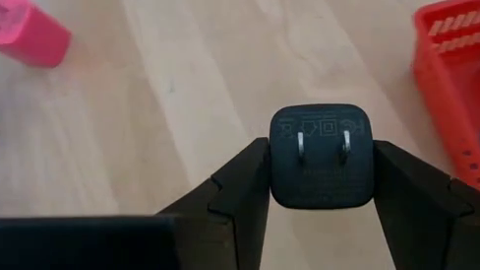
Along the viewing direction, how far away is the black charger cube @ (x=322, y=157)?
approximately 90 millimeters
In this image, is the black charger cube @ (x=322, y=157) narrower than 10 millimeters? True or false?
false
